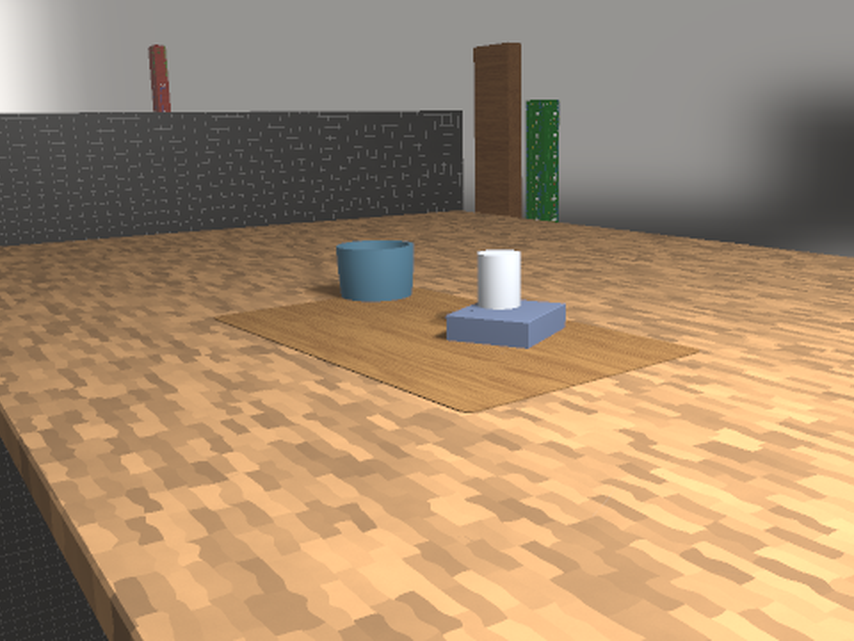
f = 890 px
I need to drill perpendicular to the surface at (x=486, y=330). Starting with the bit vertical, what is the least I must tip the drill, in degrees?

90 degrees

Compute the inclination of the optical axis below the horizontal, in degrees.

12 degrees

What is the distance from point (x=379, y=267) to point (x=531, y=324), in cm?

25.1 centimeters

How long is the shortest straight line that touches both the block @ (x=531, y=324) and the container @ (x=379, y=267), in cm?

14.4 centimeters

